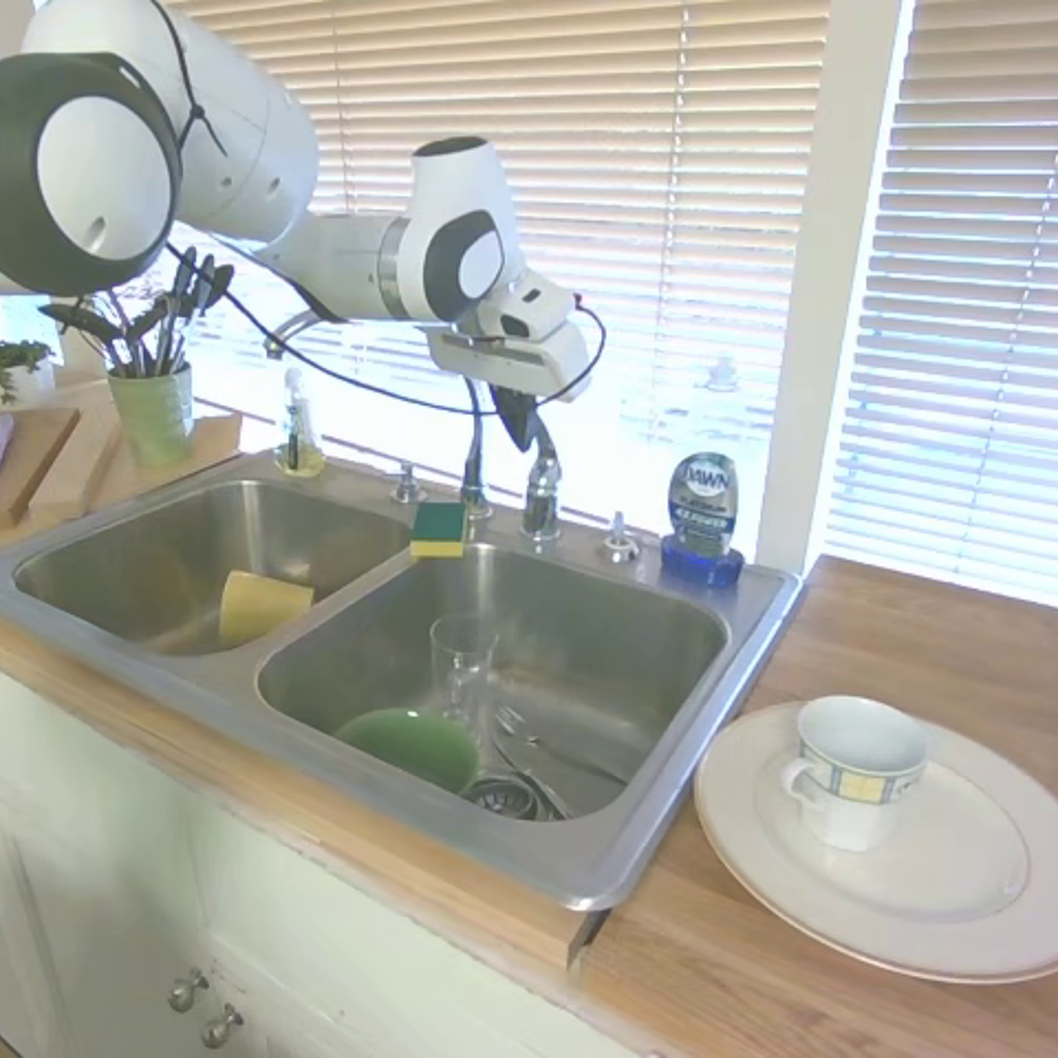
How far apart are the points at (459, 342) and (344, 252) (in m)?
0.203
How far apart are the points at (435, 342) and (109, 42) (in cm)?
53.8
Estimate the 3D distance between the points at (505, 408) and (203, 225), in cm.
46.1
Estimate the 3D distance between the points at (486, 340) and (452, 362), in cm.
9.2
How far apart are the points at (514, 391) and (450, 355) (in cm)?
8.5
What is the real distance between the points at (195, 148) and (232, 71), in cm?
5.0
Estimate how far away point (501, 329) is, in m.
0.826
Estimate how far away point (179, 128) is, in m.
0.470
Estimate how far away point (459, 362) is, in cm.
94.1
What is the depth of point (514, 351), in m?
0.866
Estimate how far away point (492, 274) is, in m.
0.754
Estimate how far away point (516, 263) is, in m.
0.814
